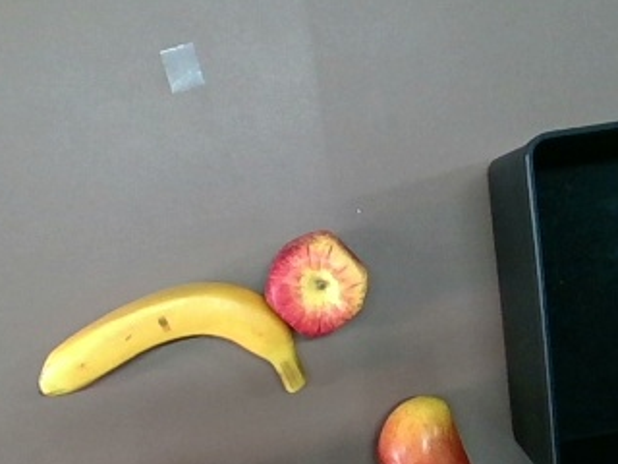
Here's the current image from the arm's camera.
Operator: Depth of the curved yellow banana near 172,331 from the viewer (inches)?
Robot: 20.0 inches
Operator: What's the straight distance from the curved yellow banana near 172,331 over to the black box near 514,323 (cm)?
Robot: 24.2 centimeters
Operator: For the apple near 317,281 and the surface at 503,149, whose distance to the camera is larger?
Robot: The surface at 503,149
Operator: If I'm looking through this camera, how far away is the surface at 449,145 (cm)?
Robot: 56.2 centimeters
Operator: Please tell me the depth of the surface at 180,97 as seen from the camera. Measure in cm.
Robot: 54.0 centimeters
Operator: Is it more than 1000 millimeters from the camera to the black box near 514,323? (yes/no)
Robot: No
